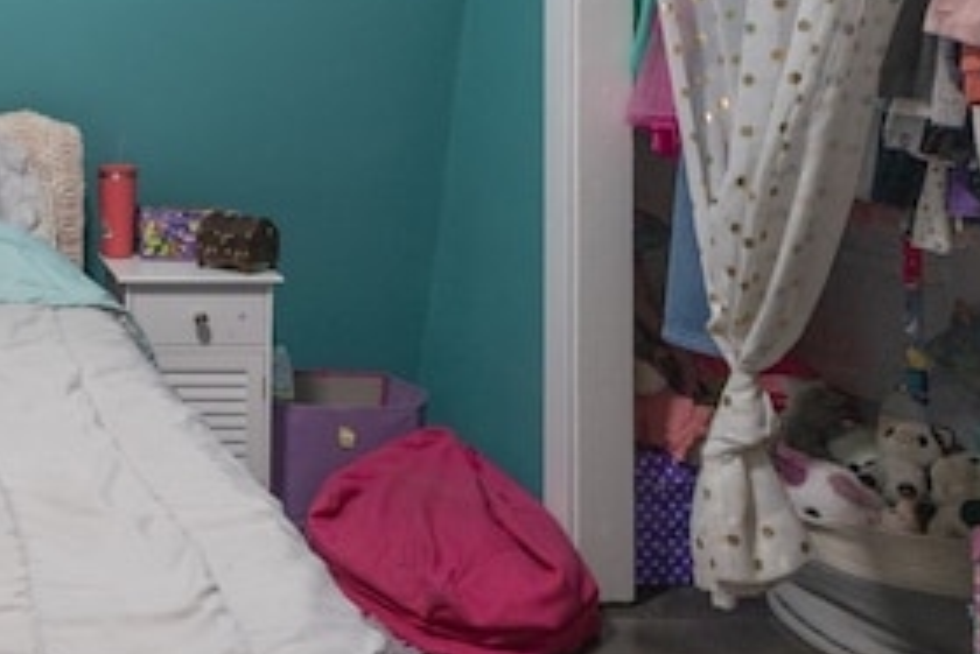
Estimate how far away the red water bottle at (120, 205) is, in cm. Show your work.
Opposite edges: (116, 162), (120, 259)
Real size ≈ 21.4 cm
Size in pixels = √((120 - 116)² + (259 - 162)²) = 97 px
Focal length ≈ 1670 px
Depth = focal length × real size / size in pixels = 1670 × 21.4 / 97 = 368.4 cm
